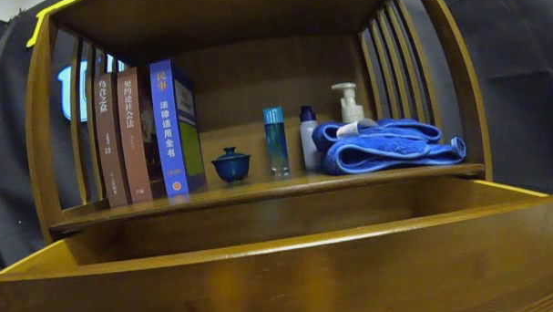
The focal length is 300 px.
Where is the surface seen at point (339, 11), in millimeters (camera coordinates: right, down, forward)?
(122, -358, 547)

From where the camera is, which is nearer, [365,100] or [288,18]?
[288,18]

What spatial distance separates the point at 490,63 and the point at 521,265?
0.91 m

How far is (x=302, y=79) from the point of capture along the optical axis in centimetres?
66.4

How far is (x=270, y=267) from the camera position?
0.410 ft

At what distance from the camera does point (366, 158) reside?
0.35 m

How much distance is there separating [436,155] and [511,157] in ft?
1.97

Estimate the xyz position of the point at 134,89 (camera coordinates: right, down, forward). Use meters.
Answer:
(-0.239, -0.145, 0.468)

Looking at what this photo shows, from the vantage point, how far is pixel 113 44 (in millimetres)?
507

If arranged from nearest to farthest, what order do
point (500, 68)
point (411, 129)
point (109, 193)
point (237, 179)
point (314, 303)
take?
1. point (314, 303)
2. point (411, 129)
3. point (109, 193)
4. point (237, 179)
5. point (500, 68)

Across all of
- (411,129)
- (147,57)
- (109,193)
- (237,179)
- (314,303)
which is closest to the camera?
(314,303)

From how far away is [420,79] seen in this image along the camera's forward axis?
44.7 centimetres

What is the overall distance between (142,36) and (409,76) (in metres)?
0.50

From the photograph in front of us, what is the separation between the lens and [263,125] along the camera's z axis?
655 mm

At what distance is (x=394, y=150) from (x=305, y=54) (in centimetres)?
43.1

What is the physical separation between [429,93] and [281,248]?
0.39 m

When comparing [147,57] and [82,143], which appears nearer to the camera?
[82,143]

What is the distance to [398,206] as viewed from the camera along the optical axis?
374 mm

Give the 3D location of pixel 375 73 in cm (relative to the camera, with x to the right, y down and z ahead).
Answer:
(21.5, -22.5, 63.1)

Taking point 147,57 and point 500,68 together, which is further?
point 500,68

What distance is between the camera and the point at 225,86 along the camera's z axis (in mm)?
657

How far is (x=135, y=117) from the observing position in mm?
465

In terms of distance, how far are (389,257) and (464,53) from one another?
0.33 metres
